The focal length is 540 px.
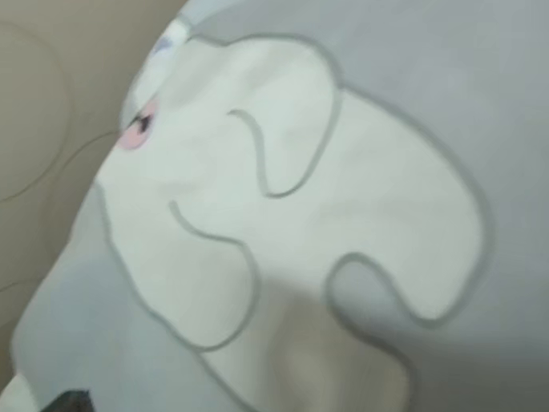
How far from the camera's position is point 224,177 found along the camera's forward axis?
0.176 meters

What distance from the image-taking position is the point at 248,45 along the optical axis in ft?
0.604

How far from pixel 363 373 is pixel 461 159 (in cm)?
5.6

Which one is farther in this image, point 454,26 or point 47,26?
point 47,26

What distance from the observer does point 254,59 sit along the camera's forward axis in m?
0.180

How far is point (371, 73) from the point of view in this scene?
15.3 centimetres

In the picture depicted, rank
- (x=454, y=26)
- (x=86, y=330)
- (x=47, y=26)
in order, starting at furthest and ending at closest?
(x=47, y=26) → (x=86, y=330) → (x=454, y=26)

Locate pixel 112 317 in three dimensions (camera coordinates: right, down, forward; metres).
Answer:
(-0.050, 0.032, 0.194)

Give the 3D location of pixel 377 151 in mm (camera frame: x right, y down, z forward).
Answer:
(30, -14, 148)

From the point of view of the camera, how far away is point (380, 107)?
0.489 ft

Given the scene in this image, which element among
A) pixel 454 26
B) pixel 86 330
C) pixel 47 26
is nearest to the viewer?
pixel 454 26

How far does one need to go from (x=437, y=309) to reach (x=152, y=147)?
0.113m

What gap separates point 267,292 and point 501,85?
0.084 metres

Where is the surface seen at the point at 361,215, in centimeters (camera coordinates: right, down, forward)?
(2.5, 0.2, 14.8)

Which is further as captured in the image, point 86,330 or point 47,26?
point 47,26

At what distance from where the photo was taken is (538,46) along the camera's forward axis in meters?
0.131

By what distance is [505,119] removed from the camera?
131 mm

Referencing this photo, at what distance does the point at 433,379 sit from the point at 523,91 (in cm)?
7.1

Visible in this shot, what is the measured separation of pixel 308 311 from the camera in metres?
0.151

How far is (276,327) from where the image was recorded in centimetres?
15.6

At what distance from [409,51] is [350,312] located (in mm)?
70

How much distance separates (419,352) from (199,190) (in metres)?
0.085
